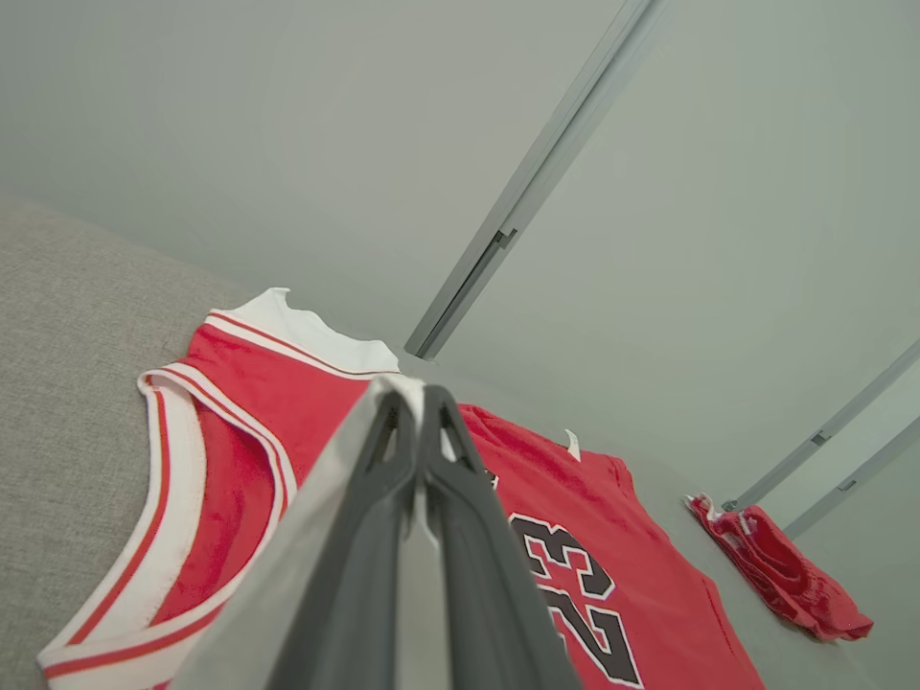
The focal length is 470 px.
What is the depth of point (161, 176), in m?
0.602
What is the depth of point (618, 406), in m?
0.982
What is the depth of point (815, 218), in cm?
82.2
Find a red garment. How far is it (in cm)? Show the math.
Pixel: (797, 590)
Endpoints: (755, 590), (795, 548)
Size in pixels = √((795 − 755)² + (590 − 548)²) = 58 px
Actual size ≈ 5.9 cm
Depth = focal length × actual size ÷ size in pixels = 470 × 5.9 ÷ 58 = 47.8 cm
